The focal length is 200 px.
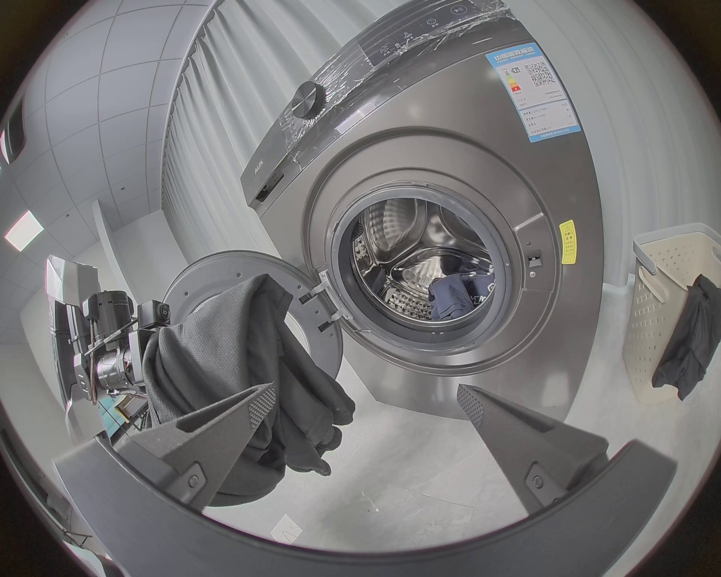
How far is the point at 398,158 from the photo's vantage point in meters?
0.226

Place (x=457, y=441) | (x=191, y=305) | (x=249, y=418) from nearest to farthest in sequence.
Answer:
(x=249, y=418) < (x=191, y=305) < (x=457, y=441)

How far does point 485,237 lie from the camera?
0.715 ft

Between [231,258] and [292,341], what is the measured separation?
11.03 inches

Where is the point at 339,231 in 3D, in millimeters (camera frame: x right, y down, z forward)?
(-38, -100, 335)

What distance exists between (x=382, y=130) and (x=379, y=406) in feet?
2.532

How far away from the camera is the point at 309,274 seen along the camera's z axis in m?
0.442

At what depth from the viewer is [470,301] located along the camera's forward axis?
0.442m

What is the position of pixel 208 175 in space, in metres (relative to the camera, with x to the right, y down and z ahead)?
(-1.307, -0.966, 1.255)

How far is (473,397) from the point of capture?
80 millimetres

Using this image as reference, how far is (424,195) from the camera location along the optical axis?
232mm

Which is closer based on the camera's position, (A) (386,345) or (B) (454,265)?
(A) (386,345)

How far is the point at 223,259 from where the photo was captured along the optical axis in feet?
1.122

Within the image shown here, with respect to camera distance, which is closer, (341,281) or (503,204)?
(503,204)

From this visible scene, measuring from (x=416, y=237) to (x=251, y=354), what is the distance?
1.732ft

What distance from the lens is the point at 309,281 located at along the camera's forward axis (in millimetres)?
415

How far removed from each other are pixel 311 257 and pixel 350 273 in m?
0.092
